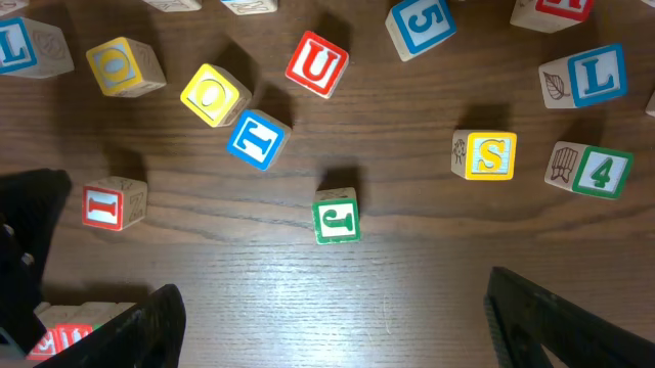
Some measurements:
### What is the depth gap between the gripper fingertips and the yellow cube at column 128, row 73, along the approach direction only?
Approx. 14.8 cm

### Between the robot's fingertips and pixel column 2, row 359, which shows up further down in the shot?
Pixel column 2, row 359

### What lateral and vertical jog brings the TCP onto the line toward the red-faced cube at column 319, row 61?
Left: 0.4 cm, up: 5.4 cm

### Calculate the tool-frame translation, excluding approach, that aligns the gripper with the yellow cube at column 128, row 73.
Left: 12.6 cm, up: 4.7 cm

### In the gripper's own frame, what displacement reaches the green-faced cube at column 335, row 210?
Right: 0.6 cm, down: 3.7 cm, forward: 12.1 cm

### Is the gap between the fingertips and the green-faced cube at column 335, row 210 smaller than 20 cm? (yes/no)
Yes

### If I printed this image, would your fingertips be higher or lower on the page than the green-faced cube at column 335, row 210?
Lower

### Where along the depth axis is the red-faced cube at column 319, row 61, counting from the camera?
Approx. 20.1 cm

